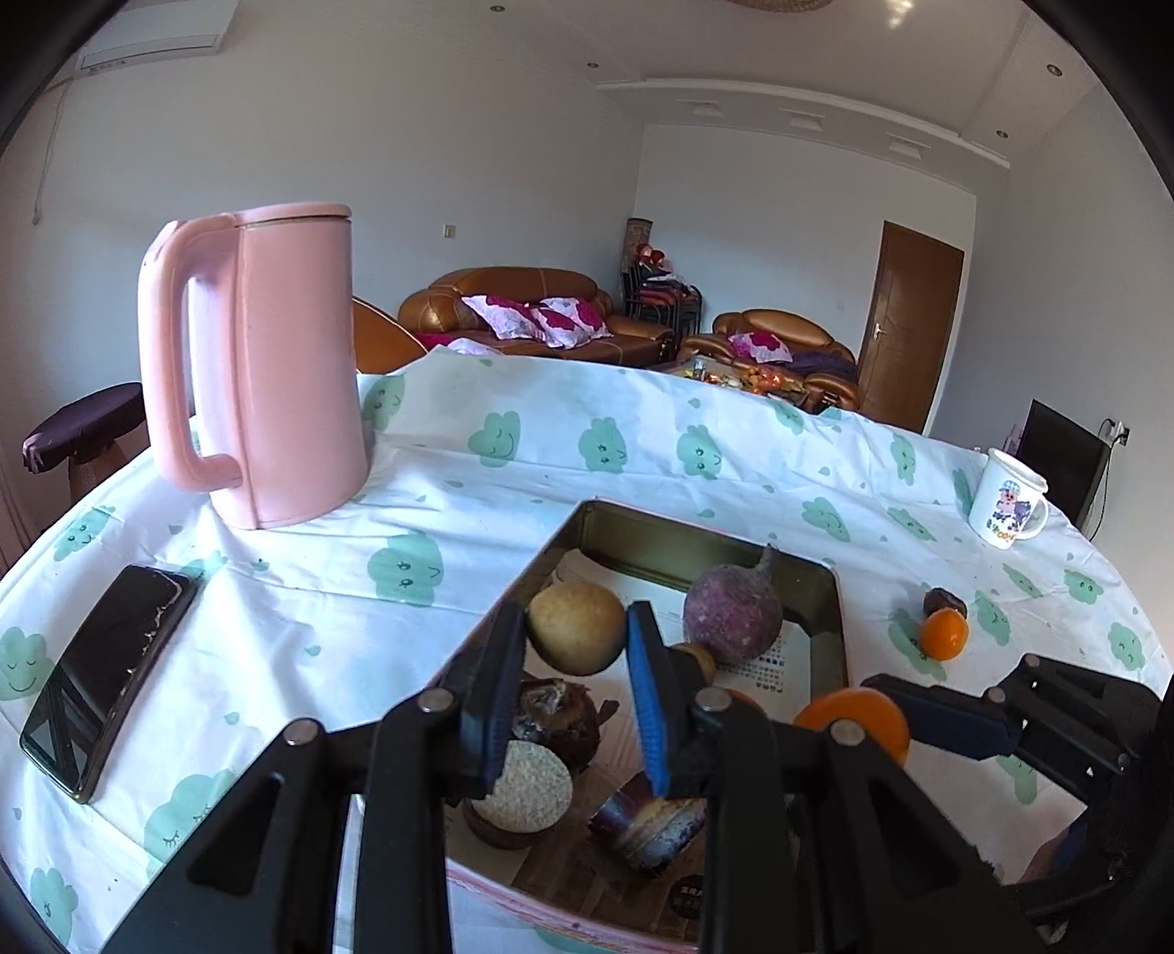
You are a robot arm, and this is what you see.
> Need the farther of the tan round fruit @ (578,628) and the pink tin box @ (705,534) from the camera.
the pink tin box
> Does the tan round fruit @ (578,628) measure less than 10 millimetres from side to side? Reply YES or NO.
NO
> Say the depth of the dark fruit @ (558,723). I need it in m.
0.150 metres
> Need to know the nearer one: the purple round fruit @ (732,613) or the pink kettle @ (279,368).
the purple round fruit
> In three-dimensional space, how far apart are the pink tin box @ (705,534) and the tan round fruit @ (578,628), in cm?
14.8 centimetres
